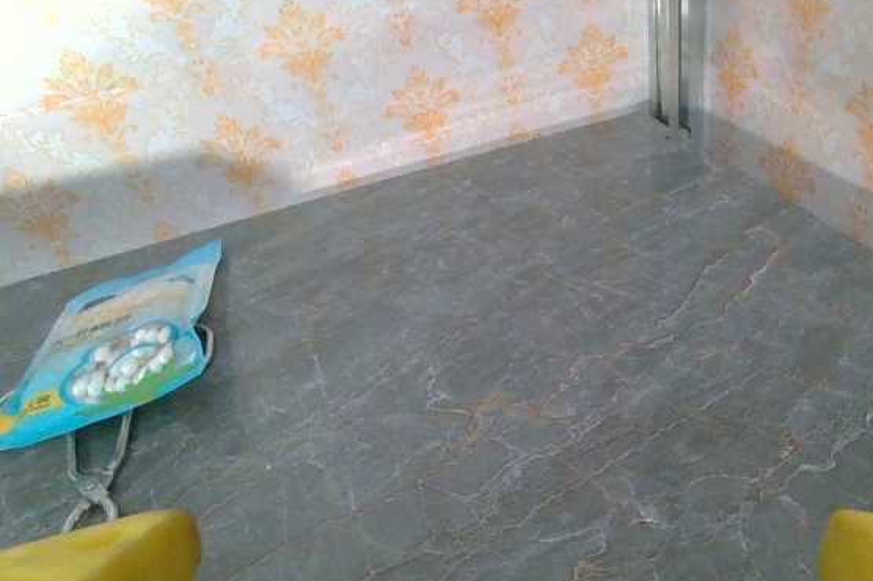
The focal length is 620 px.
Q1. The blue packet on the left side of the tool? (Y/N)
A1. Y

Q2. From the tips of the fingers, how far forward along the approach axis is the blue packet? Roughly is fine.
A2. 18 centimeters

